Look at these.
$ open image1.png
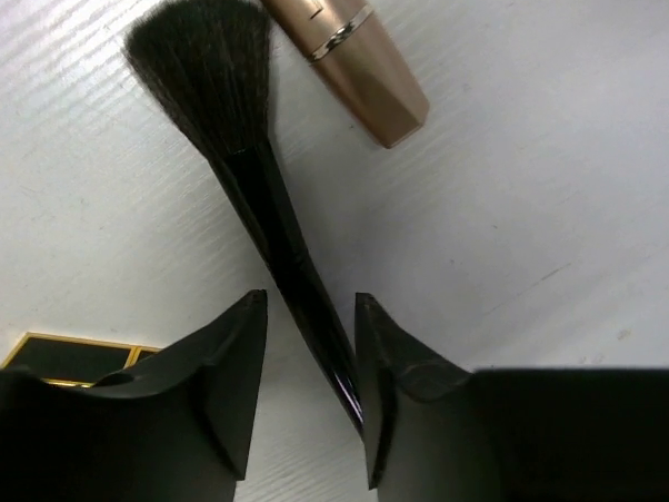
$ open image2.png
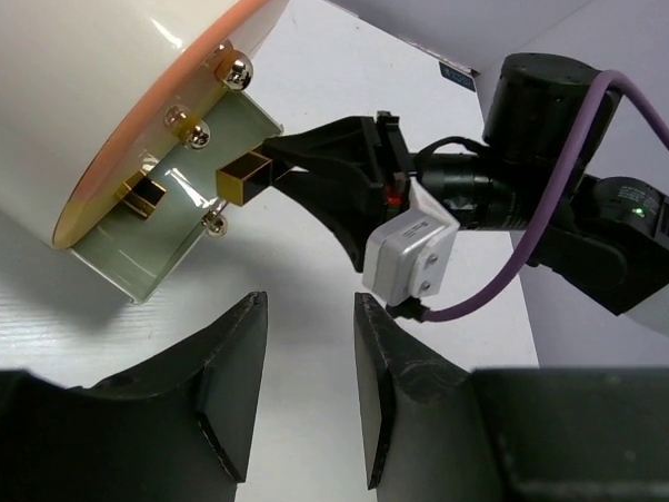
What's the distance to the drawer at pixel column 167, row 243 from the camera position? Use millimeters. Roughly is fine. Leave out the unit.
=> 336
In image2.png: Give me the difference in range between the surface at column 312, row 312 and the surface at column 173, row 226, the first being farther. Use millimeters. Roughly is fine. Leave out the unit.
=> 153
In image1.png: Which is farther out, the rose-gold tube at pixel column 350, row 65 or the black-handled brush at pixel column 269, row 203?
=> black-handled brush
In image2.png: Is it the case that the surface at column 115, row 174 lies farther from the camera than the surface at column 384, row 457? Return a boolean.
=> True
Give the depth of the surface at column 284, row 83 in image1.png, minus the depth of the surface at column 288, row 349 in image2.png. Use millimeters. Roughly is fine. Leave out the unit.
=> -340
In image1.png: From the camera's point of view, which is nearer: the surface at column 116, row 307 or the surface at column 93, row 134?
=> surface at column 93, row 134
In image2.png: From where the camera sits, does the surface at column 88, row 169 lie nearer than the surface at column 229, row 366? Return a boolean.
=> False
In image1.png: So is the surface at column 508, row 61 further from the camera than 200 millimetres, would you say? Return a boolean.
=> False
